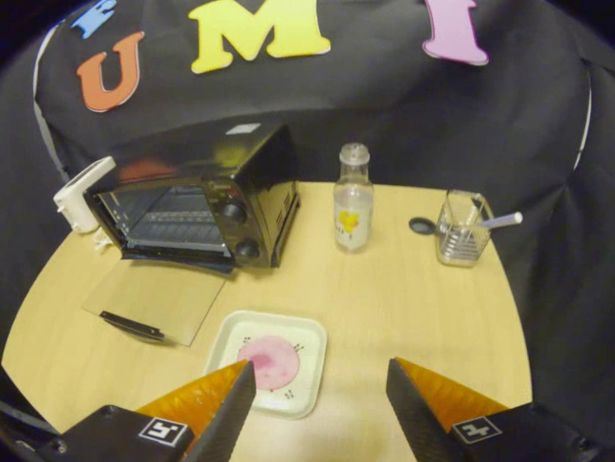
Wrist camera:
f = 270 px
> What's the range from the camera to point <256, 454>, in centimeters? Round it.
~20 cm
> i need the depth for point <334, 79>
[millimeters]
~496 mm
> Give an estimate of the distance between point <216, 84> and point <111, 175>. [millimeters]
~349 mm
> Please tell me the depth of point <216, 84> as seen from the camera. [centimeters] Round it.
~54 cm
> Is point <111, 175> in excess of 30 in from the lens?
no
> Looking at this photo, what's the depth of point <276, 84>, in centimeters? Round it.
~53 cm
